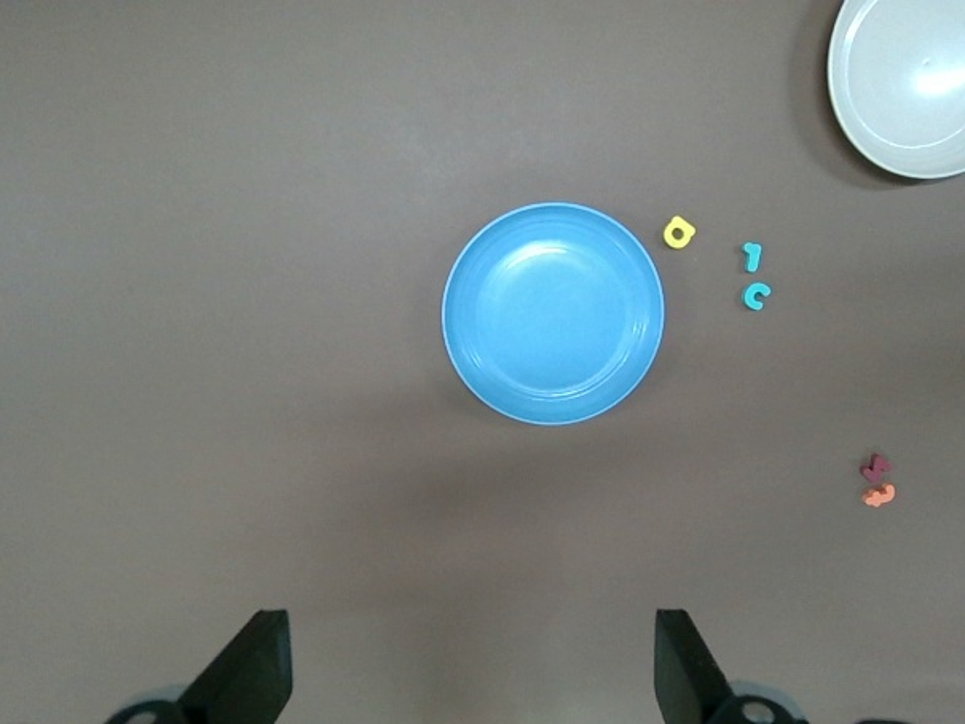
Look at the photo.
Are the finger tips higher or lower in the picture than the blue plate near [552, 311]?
In the picture, the finger tips appear lower than the blue plate near [552, 311].
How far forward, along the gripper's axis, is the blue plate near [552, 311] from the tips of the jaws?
Around 41.2 cm forward.
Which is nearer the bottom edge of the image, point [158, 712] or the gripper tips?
Point [158, 712] is closer to the bottom edge than the gripper tips.
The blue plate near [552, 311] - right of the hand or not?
Yes
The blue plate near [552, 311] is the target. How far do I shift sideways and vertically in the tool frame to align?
Go 4.5 cm right and 9.8 cm up.
